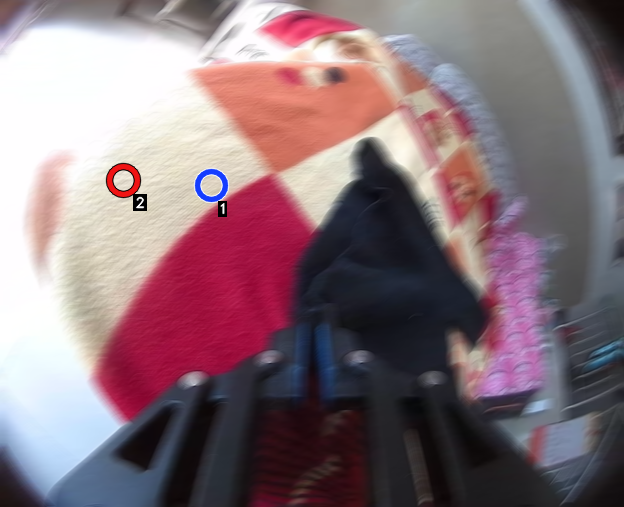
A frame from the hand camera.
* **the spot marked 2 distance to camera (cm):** 7.2
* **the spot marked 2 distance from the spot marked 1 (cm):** 4.2
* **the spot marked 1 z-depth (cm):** 10.1
